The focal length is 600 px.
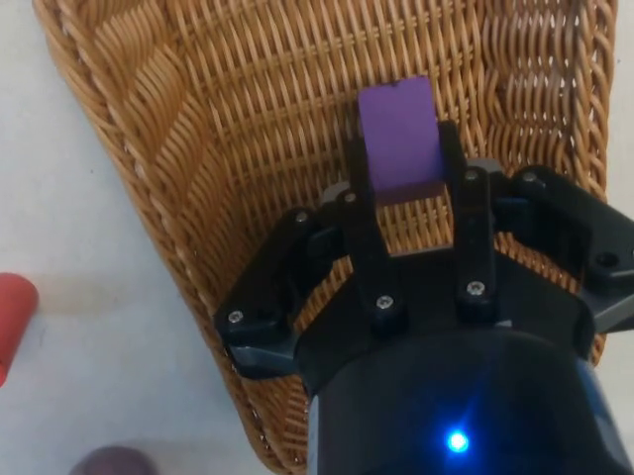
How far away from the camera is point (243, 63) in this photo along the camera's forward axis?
0.873 feet

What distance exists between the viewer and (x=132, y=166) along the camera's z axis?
9.06 inches

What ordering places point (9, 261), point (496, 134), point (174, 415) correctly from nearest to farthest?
point (496, 134), point (9, 261), point (174, 415)

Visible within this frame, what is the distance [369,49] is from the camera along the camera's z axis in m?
0.269

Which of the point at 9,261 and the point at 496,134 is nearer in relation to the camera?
the point at 496,134

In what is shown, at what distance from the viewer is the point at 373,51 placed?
0.269m

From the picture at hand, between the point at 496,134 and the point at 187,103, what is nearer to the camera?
the point at 187,103

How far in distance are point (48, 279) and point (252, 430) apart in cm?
13.8

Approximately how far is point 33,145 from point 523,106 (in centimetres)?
22.9

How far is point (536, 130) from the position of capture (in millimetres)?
271

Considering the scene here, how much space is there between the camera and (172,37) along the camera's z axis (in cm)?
25.4

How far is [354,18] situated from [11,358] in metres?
0.227

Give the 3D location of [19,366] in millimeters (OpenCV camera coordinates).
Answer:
(-178, 71, 362)

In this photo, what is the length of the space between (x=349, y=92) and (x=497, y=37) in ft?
0.225

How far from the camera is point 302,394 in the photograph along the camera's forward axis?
361 mm

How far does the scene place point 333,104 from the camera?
282 mm

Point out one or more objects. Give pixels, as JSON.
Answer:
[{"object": "purple triangular block", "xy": [399, 139]}]

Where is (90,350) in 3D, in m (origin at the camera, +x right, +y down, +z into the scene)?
(-0.136, 0.061, 0.362)
